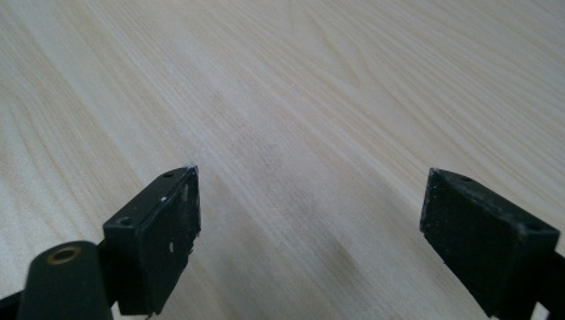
Q: How far into the scene is the surface at <185, 219>, counting from the camera? Report lengths in millimeters. Digits only.
A: 82
Q: How far into the scene is the surface at <235, 182>, counting from the camera? Report lengths in millimeters. Digits only.
A: 130
Q: How far into the scene is the surface at <432, 108>, counting from the camera? Report lengths in millimeters. Digits only.
A: 171
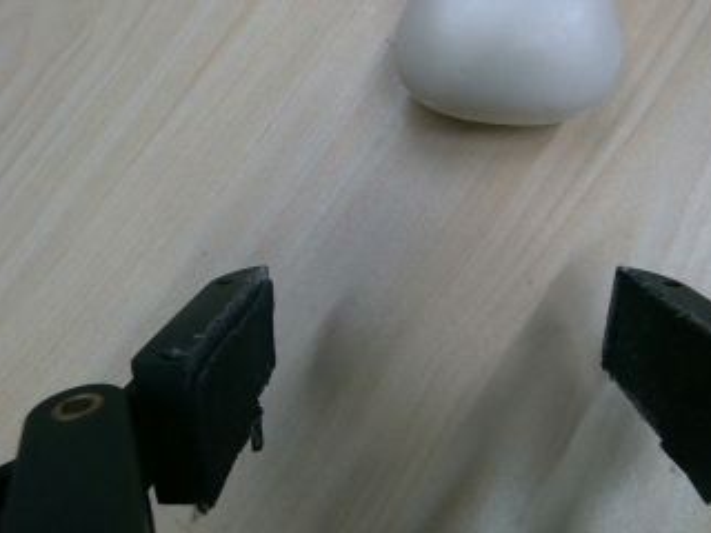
Q: How far into the scene is the surface at <85, 367>, counting from the camera? Report lengths in millimeters. Digits only.
A: 134
Q: How far into the scene is the surface at <643, 89>, counting from the camera? Report lengths in millimeters. Digits only.
A: 121
Q: How far into the scene is the surface at <247, 485>, counting from the camera? Report lengths in millimeters. Digits only.
A: 120
